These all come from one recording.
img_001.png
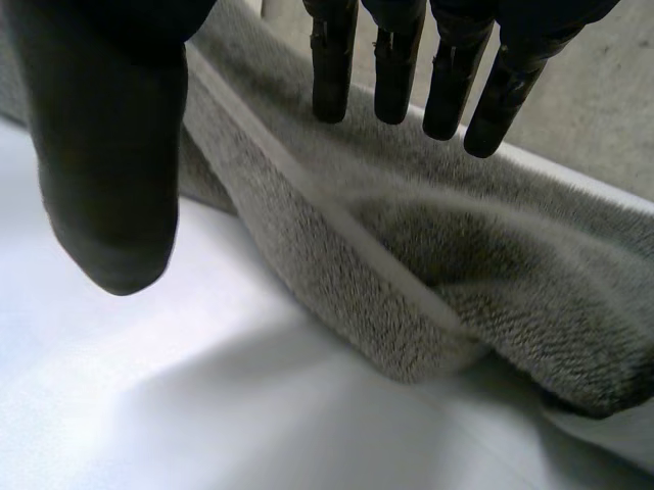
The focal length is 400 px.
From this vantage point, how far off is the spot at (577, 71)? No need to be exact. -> 542 millimeters.
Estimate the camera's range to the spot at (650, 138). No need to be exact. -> 509 millimeters.
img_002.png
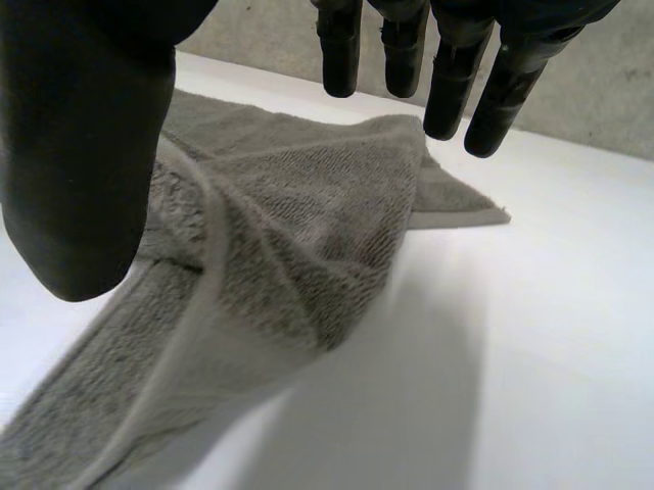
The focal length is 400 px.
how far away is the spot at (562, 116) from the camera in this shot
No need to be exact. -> 609 millimeters.
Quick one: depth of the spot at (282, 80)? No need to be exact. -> 730 millimeters.
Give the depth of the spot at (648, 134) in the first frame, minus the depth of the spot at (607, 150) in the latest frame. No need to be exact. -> -94 millimeters.
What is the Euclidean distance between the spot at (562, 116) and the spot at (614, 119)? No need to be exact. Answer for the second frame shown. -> 67 millimeters.
